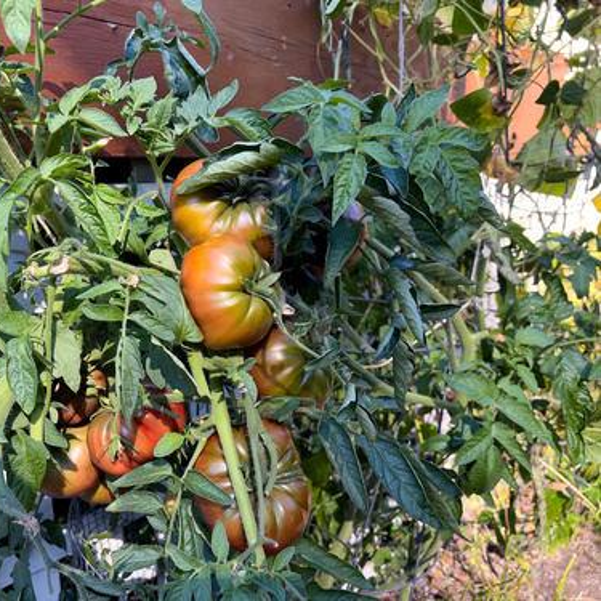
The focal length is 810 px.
What's your best estimate of how long the tomato leaf at <233, 165> is?
~0.082 m.
Any idea how wide the ripe red tomato at <278, 499> is?
~0.102 m.
Tell me the distance from the viewpoint to the thick green stalk at <228, 452>.
~0.594 m.
Estimate the distance from the camera to the ripe red tomato at <278, 499>.
~0.623 m.
